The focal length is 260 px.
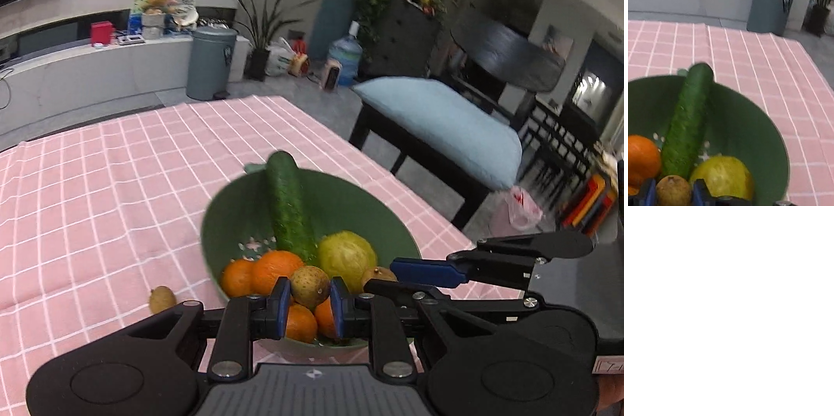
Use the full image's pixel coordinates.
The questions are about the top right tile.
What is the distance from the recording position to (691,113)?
0.833 feet

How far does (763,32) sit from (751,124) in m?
1.457

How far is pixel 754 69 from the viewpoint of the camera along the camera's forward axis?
507 mm

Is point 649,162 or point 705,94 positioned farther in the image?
point 705,94

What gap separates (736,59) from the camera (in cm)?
51.9

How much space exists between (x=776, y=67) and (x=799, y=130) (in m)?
0.177

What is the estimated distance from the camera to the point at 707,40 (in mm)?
559

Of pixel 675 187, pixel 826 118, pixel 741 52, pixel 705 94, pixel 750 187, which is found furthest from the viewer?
pixel 741 52

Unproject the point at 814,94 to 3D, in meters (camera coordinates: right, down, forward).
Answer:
(0.160, -0.019, 0.491)

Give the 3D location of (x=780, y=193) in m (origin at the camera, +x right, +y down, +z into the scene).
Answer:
(0.043, 0.073, 0.208)

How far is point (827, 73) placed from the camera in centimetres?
156.6

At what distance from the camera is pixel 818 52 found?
177.6cm

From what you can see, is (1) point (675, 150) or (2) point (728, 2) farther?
(2) point (728, 2)

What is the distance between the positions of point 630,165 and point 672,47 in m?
0.342

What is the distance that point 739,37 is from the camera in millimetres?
609

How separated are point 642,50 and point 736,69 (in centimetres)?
18.0

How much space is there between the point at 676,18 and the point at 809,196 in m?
1.584

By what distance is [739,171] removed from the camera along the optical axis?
9.33 inches

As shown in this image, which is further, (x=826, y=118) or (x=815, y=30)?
(x=815, y=30)

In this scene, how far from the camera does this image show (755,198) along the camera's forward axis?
0.240 metres

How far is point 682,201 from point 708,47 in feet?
1.437

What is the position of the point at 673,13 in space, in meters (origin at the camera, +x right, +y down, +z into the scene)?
(-0.368, -0.609, 1.695)

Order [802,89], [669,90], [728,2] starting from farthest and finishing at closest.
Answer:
[728,2]
[802,89]
[669,90]
